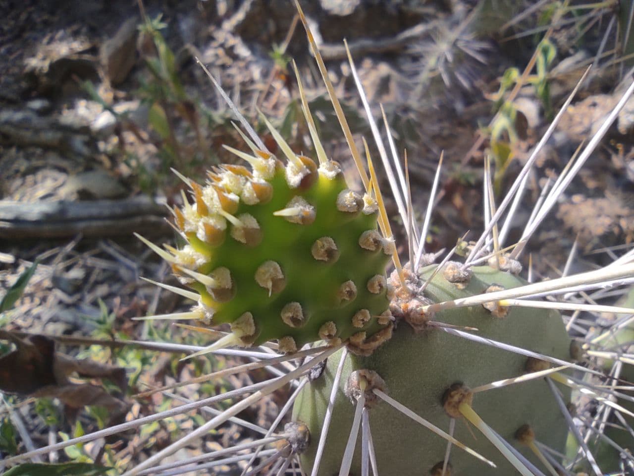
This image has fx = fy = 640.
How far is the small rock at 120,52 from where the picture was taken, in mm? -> The depth is 420 mm.
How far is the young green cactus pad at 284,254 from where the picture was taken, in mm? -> The depth is 155 mm.
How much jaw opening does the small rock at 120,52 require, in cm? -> About 2.4 cm across.
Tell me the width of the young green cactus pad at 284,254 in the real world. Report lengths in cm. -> About 4.9 cm across.
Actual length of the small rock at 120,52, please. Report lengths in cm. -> It comes to about 4.5 cm.
